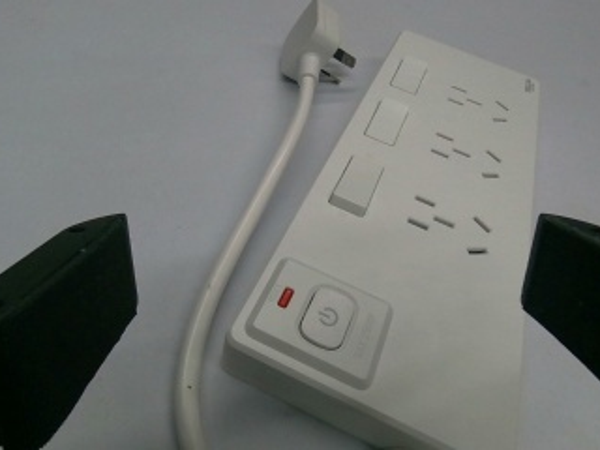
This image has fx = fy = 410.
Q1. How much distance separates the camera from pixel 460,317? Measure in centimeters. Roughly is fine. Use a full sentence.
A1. Pixel 460,317 sits 13 centimeters from the camera.

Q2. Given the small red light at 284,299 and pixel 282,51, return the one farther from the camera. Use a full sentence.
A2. Of the small red light at 284,299 and pixel 282,51, the more remote from the camera is pixel 282,51.

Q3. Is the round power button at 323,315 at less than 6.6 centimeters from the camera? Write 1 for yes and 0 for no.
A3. 0

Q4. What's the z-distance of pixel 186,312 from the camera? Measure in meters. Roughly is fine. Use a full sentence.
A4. Pixel 186,312 sits 0.14 meters from the camera.

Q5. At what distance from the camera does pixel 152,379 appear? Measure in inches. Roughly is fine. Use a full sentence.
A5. The camera is separated from pixel 152,379 by 5 inches.

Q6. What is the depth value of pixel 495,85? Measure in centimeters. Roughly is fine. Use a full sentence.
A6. The depth of pixel 495,85 is 22 centimeters.

